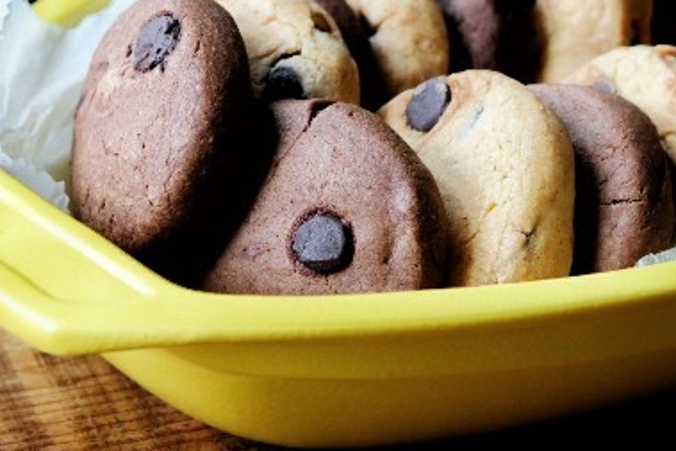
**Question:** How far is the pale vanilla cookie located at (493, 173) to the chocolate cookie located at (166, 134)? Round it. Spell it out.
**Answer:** six centimetres

